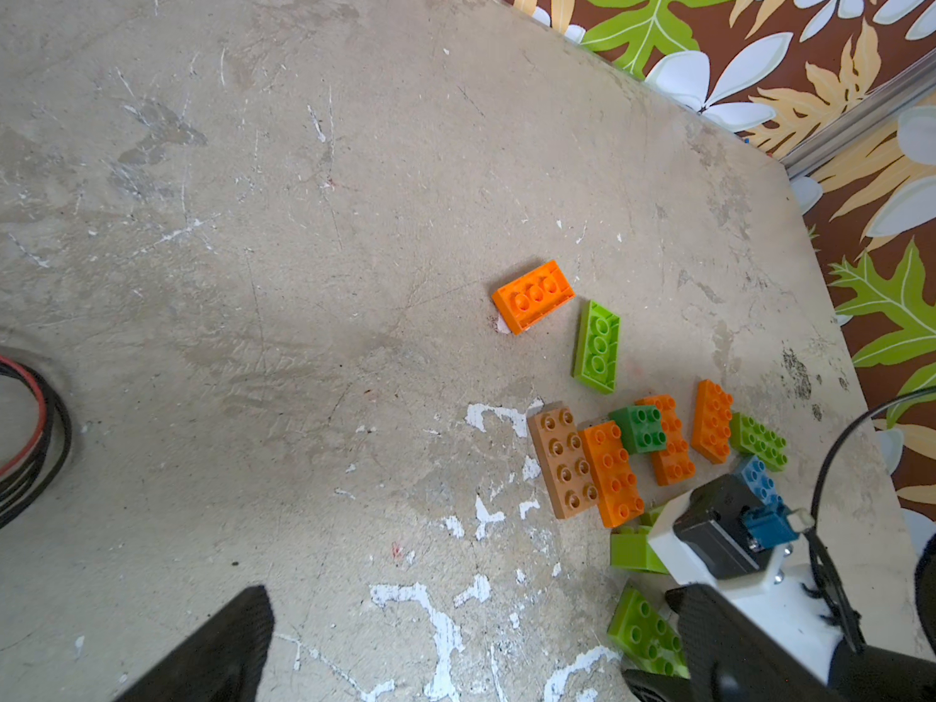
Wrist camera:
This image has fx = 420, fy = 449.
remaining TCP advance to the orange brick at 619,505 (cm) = 15.4
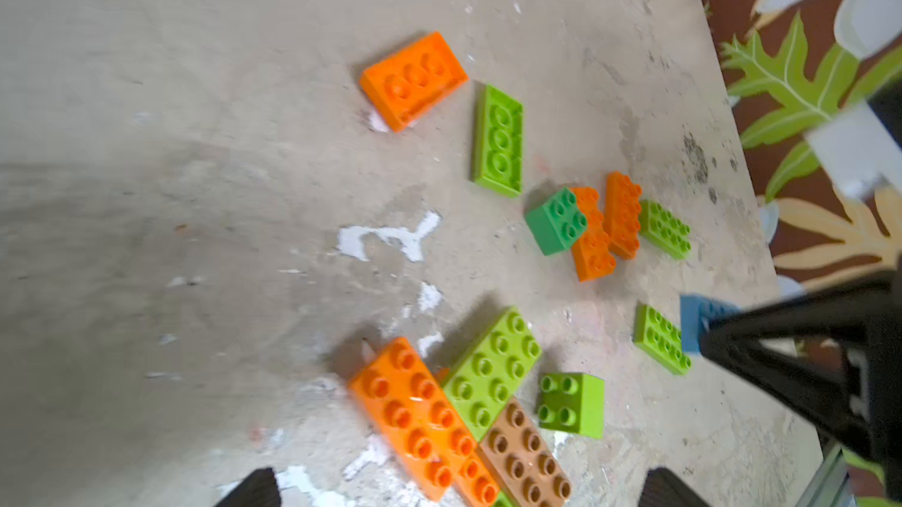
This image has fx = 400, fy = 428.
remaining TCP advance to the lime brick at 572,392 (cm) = 11.4
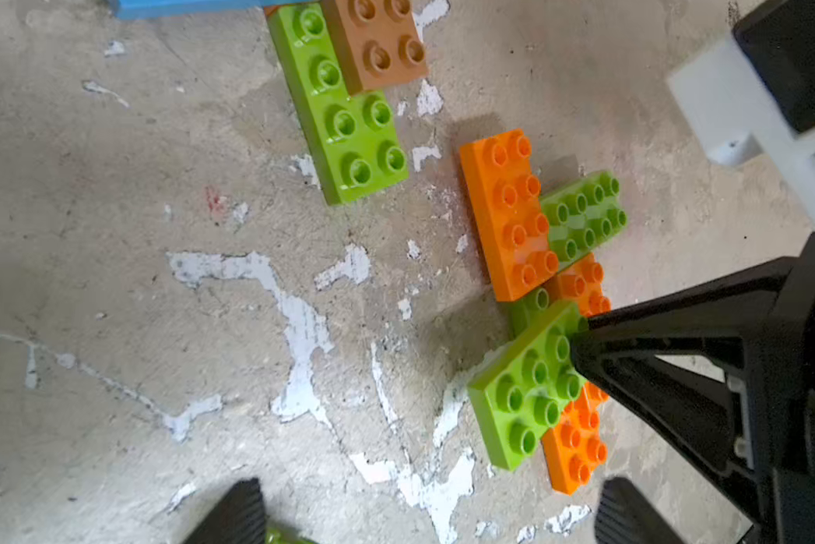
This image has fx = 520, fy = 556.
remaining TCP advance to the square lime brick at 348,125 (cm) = 11.0
